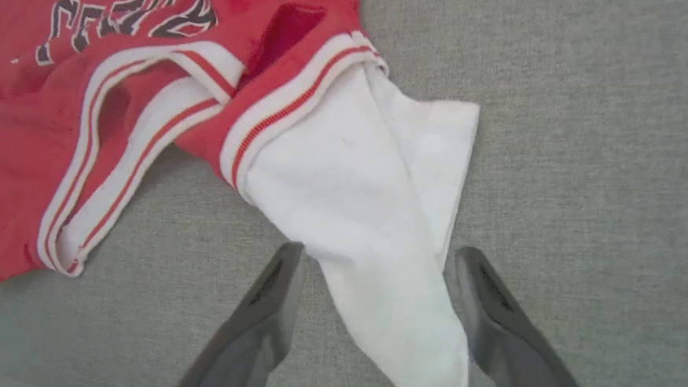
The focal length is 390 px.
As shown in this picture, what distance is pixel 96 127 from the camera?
0.200m

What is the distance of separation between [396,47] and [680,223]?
0.114 meters

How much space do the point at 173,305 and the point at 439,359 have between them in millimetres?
116

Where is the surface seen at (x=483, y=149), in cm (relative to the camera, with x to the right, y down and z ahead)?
(4.8, -1.5, 13.3)

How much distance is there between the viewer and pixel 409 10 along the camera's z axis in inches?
6.23

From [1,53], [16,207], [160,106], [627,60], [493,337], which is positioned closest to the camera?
[493,337]

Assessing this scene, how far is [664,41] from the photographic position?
0.120m

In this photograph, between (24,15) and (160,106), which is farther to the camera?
(24,15)

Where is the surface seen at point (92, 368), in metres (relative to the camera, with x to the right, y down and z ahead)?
(-0.120, 0.083, 0.182)

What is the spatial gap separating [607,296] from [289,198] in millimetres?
106

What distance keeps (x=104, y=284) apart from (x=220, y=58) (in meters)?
0.123

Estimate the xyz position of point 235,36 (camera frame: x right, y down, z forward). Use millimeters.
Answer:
(-41, -59, 153)

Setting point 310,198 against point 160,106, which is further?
point 160,106

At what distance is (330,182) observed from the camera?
0.136m

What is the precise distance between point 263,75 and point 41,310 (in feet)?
0.582

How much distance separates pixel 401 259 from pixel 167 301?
0.109 m

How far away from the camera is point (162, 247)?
17.8 centimetres

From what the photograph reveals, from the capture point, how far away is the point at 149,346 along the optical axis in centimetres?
17.1

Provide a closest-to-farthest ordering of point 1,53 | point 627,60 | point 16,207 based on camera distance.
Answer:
point 627,60 < point 16,207 < point 1,53

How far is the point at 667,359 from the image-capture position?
10.0 centimetres

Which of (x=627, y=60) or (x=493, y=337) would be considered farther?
(x=627, y=60)

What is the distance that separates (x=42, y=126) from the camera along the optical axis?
235mm

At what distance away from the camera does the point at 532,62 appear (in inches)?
5.27
